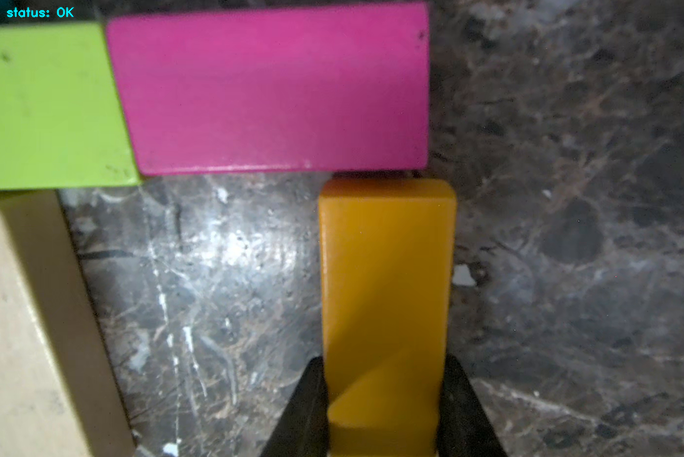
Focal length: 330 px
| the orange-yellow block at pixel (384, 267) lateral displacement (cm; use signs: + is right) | 0.1 |
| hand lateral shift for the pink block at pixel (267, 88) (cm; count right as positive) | -2.2 |
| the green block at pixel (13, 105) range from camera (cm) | 6.7 |
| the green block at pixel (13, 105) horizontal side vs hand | left |
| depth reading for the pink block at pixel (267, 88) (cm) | 6.5 |
